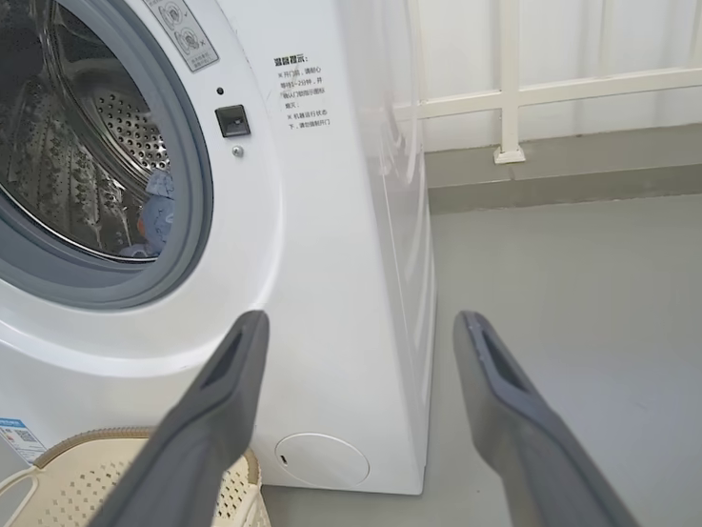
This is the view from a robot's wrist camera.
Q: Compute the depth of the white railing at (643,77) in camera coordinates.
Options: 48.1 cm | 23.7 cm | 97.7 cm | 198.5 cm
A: 97.7 cm
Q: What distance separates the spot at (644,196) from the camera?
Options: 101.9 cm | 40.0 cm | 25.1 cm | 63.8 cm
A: 101.9 cm
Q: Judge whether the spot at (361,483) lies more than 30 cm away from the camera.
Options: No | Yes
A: Yes
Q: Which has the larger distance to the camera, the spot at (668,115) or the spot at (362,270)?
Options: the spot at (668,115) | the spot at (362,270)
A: the spot at (668,115)
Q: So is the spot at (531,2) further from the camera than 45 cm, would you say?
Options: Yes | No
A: Yes
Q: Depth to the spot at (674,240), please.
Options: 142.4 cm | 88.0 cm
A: 88.0 cm
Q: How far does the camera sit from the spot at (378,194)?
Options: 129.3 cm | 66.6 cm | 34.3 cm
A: 34.3 cm
